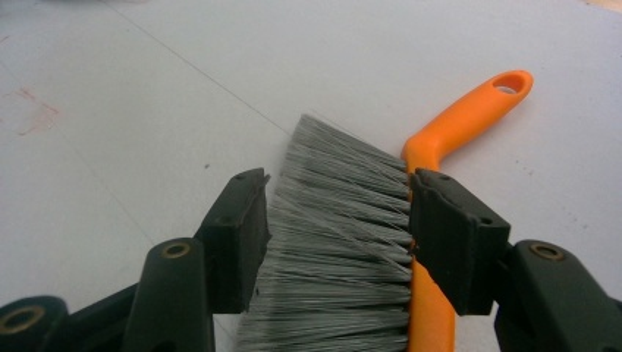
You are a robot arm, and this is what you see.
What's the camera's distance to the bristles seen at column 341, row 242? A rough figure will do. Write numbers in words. six inches
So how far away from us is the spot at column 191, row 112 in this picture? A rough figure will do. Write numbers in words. eight inches
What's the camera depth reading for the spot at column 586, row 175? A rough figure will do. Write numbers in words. seven inches
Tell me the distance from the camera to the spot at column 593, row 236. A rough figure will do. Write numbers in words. six inches
